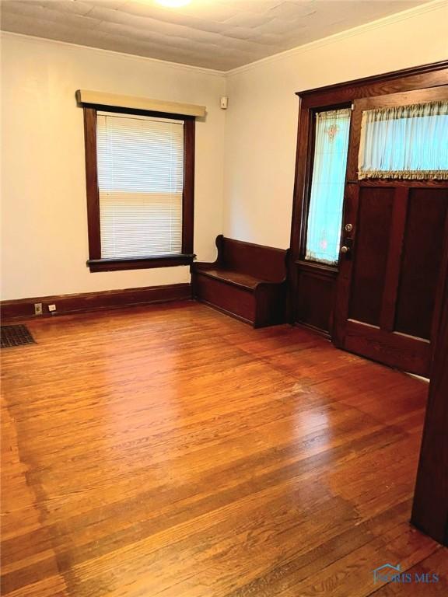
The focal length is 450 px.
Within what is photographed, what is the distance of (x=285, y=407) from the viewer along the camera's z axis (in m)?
2.92

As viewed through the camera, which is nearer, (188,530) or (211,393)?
(188,530)

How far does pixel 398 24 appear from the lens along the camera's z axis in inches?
132

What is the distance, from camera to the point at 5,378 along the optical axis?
10.5 ft

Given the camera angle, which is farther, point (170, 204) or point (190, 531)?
point (170, 204)

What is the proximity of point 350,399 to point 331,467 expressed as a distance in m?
0.83

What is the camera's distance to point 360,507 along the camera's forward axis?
2.01 meters

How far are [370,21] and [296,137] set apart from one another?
1.13 metres

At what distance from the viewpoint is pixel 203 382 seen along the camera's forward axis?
3.24 m

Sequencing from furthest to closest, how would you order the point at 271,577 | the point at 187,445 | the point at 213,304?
1. the point at 213,304
2. the point at 187,445
3. the point at 271,577

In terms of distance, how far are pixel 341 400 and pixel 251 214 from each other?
8.72 feet

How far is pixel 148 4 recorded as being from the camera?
3.24 metres

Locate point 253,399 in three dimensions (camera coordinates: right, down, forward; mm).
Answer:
(202, 680, 3023)

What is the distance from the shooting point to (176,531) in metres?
1.85

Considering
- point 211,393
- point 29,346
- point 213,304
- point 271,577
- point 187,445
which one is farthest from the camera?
point 213,304

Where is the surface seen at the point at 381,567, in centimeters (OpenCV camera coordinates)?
(60, 102, 170)

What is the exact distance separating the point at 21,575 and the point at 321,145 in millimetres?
3831

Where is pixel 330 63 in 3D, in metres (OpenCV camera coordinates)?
(0.93, -2.07, 3.93)

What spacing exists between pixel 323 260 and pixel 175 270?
1919 millimetres

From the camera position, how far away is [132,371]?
11.1 ft

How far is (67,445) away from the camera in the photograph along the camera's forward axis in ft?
7.95

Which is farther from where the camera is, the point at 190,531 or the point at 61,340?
the point at 61,340

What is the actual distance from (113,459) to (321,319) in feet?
8.45
